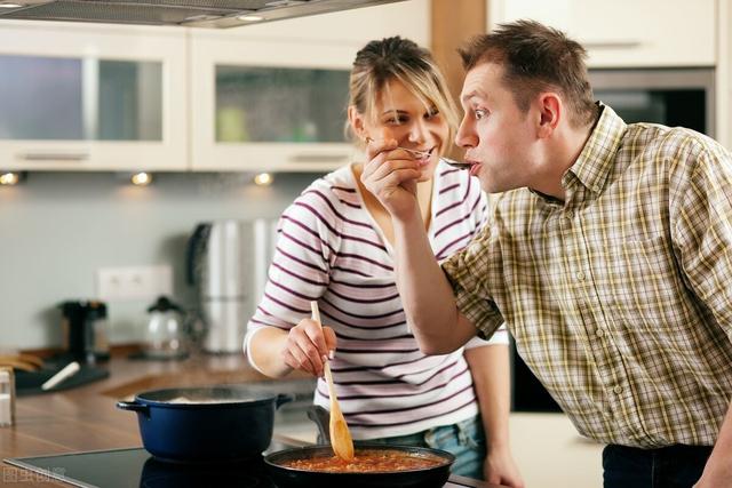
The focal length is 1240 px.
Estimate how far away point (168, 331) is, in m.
3.723
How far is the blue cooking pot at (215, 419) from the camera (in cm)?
193.5
